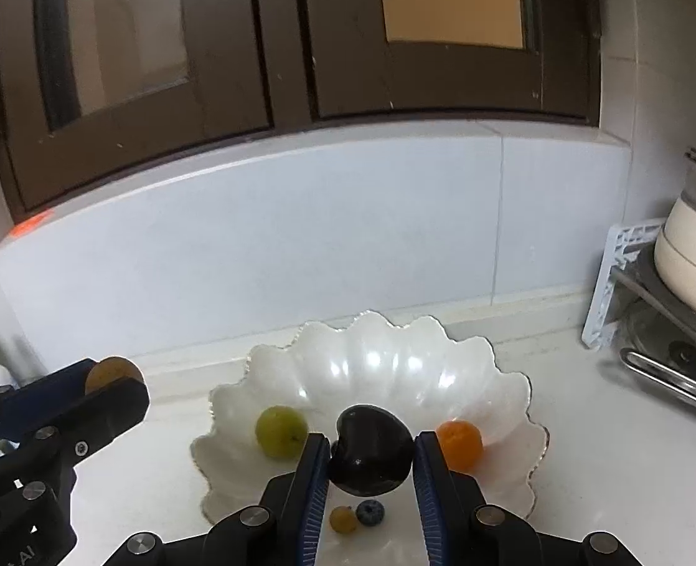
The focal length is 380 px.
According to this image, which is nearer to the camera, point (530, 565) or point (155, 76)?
point (530, 565)

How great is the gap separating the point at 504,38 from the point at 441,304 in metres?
0.33

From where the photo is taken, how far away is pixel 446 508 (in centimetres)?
7.5

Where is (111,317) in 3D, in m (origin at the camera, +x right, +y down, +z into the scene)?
(-0.269, 0.029, 0.375)

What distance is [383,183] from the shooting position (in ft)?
1.15

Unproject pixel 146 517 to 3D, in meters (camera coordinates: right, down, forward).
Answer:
(-0.199, 0.214, 0.280)

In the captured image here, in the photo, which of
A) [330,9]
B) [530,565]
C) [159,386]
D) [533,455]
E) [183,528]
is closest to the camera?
[530,565]

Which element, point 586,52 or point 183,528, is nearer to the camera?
point 183,528

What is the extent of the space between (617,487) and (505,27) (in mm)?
498

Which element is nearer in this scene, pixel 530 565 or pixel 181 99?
pixel 530 565

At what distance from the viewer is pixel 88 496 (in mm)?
298

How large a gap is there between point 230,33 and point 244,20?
0.02 metres

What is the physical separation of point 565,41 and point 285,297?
0.45 m

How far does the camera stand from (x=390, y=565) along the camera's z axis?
21.4cm

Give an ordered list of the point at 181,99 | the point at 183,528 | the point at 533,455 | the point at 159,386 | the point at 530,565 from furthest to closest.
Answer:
1. the point at 159,386
2. the point at 181,99
3. the point at 183,528
4. the point at 533,455
5. the point at 530,565

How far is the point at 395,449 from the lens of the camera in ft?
0.35

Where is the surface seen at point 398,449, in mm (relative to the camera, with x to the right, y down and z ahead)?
(15, 50, 107)

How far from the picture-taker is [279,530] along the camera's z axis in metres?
0.07

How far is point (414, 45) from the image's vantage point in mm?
345

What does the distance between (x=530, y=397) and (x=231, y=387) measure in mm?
267

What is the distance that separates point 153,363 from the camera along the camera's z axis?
40.8 centimetres

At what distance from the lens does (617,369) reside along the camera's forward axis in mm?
373

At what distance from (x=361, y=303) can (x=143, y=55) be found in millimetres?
373
